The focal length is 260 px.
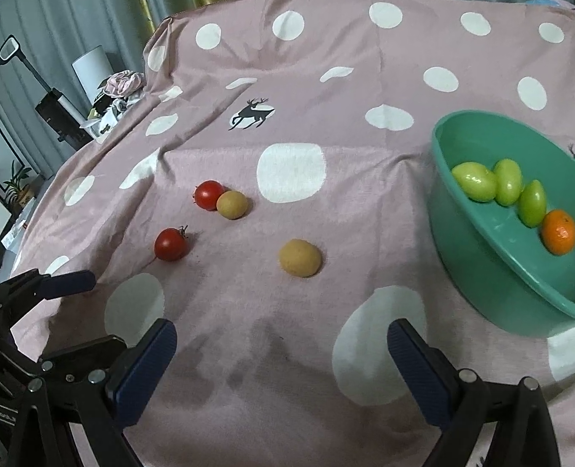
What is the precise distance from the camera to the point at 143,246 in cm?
23.1

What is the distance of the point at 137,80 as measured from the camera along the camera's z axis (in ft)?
1.84

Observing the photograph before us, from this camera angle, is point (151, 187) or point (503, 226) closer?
point (503, 226)

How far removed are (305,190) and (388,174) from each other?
0.08 m

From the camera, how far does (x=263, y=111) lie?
362 millimetres

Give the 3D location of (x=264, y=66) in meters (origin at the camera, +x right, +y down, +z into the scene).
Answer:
(-0.049, -0.365, 0.476)

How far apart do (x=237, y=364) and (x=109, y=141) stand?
0.49 m

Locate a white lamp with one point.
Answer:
(90, 68)

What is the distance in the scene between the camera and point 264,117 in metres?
0.35

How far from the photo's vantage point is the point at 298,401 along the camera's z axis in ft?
0.43

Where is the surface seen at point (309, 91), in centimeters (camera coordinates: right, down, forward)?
(3.7, -24.0, 38.8)

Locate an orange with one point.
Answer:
[558, 231]

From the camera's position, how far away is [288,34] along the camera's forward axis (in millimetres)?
420

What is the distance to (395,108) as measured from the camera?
0.32 metres

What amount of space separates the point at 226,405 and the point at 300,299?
8.9cm

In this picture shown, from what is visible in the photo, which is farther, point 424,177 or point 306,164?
point 306,164

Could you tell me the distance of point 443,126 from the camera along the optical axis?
160 mm

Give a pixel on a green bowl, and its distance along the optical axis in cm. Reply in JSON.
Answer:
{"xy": [494, 268], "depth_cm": 10.2}

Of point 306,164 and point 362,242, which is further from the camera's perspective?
point 306,164
